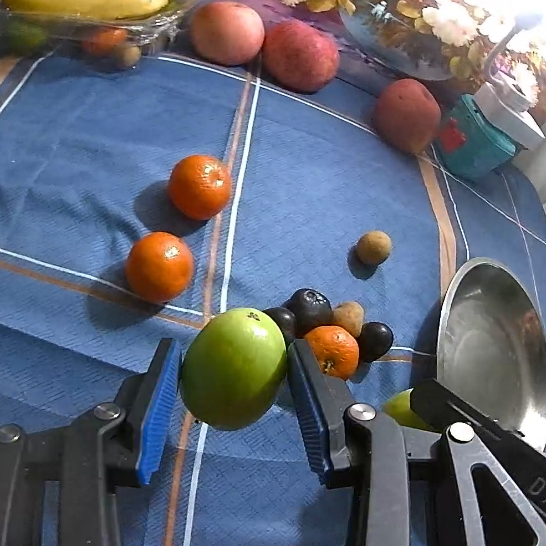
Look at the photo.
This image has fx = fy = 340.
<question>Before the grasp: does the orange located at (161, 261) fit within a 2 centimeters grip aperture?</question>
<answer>No.</answer>
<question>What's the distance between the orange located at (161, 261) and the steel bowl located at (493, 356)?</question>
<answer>31.9 centimeters.</answer>
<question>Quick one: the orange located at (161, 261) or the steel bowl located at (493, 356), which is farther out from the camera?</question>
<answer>The steel bowl.</answer>
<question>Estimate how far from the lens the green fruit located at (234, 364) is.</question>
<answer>10.0 centimeters.</answer>
